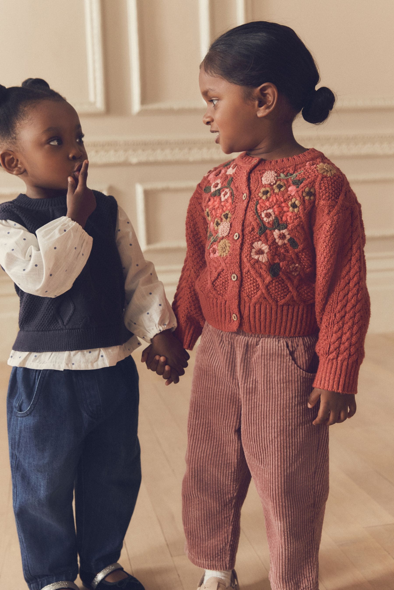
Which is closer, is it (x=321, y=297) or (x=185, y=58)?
(x=321, y=297)

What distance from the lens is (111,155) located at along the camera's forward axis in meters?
2.51

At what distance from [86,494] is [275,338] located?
460mm

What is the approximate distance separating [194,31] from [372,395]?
1706 mm

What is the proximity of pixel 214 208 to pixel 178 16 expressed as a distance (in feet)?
6.09

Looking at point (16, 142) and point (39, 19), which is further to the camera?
point (39, 19)

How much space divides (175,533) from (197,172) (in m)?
1.74

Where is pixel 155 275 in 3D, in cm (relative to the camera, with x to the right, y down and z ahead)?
(-8, -3, 104)

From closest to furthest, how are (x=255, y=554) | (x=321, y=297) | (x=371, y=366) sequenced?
(x=321, y=297)
(x=255, y=554)
(x=371, y=366)

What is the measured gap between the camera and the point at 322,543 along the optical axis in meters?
1.21

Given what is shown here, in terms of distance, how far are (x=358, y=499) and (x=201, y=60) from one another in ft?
6.34

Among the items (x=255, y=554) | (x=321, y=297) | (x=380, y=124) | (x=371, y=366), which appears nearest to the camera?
(x=321, y=297)

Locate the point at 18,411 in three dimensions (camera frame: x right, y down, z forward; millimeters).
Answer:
(-291, 191, 931)

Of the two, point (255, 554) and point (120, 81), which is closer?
point (255, 554)

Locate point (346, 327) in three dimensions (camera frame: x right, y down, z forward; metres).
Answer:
(0.22, 0.05, 0.85)

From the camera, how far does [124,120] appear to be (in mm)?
2514

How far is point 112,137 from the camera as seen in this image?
8.21 feet

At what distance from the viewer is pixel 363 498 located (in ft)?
4.49

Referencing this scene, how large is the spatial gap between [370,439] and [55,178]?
1.23m

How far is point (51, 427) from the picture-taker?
921 mm

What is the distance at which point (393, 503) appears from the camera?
1.35 m

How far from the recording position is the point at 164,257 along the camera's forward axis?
2641 mm

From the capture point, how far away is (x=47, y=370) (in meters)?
0.92
